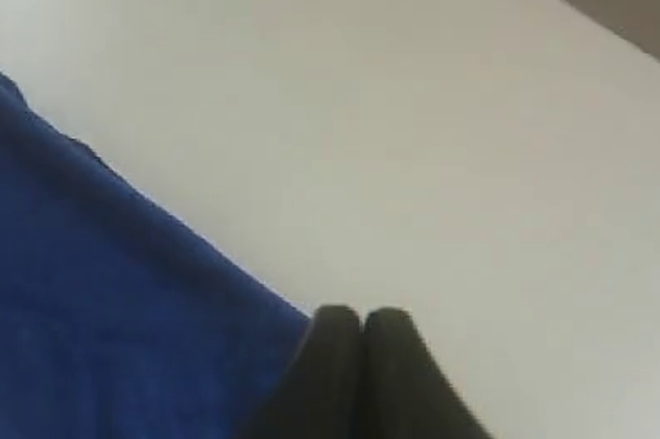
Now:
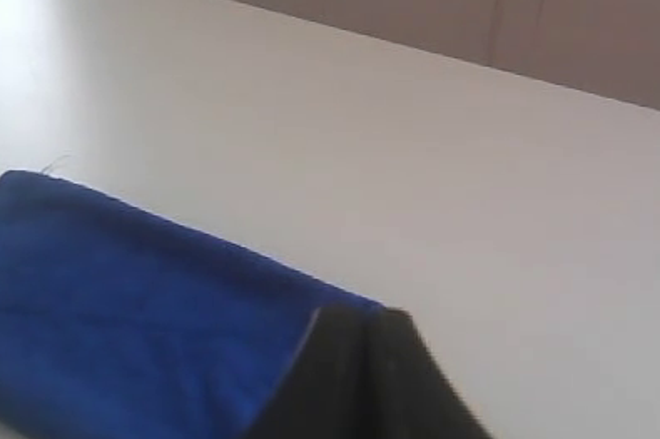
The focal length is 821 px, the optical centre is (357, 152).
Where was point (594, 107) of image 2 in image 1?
[625, 67]
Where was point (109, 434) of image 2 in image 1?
out of view
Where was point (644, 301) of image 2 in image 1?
[614, 363]
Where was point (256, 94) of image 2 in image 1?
out of view
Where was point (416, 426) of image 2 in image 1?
on the gripper
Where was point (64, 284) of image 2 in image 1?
out of view
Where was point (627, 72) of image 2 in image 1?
out of view
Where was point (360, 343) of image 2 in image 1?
on the gripper
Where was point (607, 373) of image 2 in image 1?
out of view
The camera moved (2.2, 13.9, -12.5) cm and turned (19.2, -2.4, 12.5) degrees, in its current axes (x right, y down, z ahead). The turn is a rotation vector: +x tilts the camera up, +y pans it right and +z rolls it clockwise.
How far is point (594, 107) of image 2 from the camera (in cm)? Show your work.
In image 1: (625, 67)
Lens distortion: small
Corrected for the turn = (625, 67) rotated by (-19.2, 2.4, -12.5) degrees = (672, 282)
Shift in y = 282 - 107 = 175 px
Pixels from centre = 282 - 152 = 130 px
Depth = (focal length · move down - pixels from centre · move ahead) / shift = (821 · 13.9 - 130 · (-12.5)) / 175 = (11411.9 - (-1625)) / 175 = 13036.9 / 175 = 74.5 cm
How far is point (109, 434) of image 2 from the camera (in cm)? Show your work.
In image 1: out of view, so can't triangulate
Depth ≈ 43.2 cm
